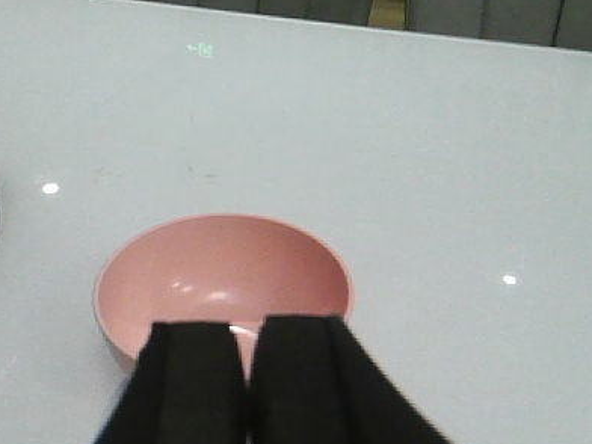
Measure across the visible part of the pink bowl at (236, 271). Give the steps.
Physical span ≈ 13.3 cm
Opposite edges: (99, 281), (352, 298)
Apparent span = √((352 - 99)² + (298 - 281)²) = 254 px
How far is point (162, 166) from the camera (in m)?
0.61
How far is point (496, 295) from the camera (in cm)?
46.7
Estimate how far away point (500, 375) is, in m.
0.41
